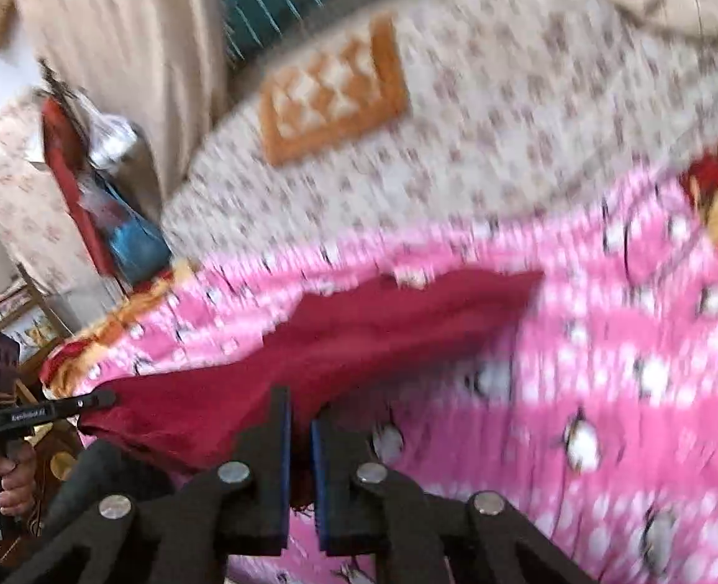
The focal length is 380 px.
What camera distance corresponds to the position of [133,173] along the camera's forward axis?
1370mm

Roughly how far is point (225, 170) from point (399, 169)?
20.69 inches

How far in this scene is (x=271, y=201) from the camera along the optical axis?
95.4cm

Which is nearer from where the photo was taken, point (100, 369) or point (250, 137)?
point (100, 369)

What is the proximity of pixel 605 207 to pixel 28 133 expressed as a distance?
2.135 metres

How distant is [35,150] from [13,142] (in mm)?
376

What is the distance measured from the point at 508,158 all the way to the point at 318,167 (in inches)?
17.07

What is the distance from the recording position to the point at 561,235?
560 mm

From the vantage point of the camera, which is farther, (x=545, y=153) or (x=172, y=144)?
(x=172, y=144)

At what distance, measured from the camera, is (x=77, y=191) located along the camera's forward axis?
1129 millimetres

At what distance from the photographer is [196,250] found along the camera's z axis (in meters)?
1.114

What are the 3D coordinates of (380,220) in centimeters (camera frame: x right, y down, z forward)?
(4.5, -14.4, 76.8)

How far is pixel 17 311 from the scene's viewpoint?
120.6cm

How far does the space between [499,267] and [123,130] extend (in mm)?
1439

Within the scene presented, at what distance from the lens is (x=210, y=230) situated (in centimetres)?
108.4

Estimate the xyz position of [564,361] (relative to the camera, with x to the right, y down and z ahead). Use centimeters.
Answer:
(18.8, 6.0, 30.6)

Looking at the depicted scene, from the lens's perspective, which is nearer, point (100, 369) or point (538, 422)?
point (538, 422)

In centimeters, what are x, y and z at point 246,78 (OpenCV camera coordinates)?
(-34.1, -70.8, 107.5)

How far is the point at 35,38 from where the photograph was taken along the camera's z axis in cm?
117.9

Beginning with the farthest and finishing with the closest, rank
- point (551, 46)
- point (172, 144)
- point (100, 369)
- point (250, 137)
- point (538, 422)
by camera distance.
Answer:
point (172, 144)
point (250, 137)
point (100, 369)
point (551, 46)
point (538, 422)

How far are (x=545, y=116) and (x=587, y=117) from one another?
3.31 inches

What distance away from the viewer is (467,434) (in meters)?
0.299

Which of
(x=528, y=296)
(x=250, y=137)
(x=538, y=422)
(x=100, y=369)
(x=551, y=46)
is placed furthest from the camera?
(x=250, y=137)
